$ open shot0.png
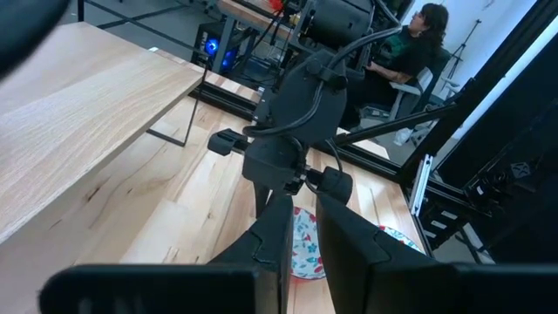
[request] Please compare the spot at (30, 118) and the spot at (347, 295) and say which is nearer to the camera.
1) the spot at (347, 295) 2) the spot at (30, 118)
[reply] 1
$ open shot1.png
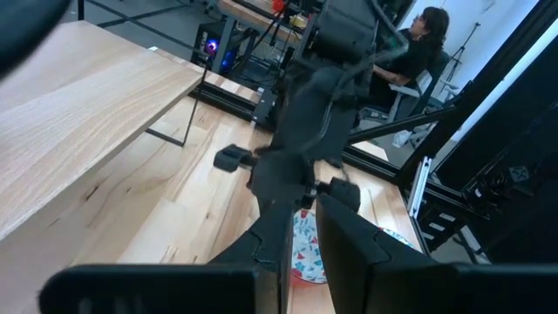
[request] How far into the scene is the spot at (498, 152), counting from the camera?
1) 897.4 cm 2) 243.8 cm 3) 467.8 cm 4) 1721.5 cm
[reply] 2
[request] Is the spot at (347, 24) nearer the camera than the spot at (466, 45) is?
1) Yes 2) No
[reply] 1
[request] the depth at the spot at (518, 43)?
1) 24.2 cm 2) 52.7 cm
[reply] 2
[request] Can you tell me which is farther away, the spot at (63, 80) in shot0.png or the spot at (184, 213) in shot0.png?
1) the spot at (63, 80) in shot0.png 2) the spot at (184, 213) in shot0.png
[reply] 2
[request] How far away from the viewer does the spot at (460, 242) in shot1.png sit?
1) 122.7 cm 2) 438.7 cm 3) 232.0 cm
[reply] 3
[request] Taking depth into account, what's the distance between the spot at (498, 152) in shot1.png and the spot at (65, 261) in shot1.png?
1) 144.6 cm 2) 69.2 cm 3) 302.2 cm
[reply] 3
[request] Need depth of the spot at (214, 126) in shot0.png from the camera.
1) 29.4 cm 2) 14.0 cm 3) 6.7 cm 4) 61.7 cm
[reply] 4
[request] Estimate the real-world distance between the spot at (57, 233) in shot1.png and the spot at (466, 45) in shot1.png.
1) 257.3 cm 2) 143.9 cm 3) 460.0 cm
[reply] 3
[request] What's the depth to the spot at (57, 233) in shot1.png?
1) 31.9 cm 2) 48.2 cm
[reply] 1
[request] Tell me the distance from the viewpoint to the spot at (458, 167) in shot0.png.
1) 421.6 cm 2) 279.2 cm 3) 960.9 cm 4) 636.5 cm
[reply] 2
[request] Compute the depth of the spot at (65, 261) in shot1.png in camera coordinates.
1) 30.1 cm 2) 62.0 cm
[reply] 1
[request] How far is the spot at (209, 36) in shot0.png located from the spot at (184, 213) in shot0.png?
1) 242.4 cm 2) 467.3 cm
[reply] 1
